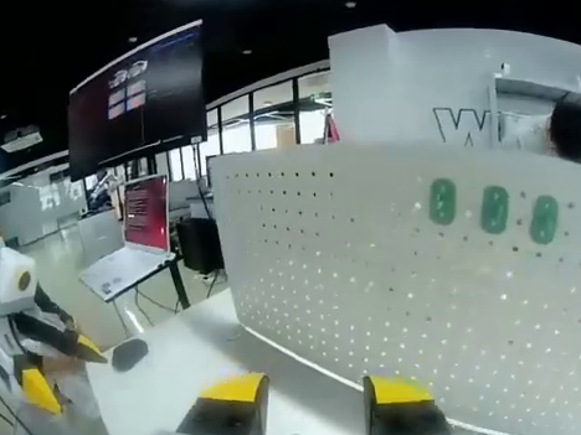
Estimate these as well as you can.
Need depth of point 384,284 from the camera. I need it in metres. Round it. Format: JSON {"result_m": 0.28}
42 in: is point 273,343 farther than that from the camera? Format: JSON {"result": false}
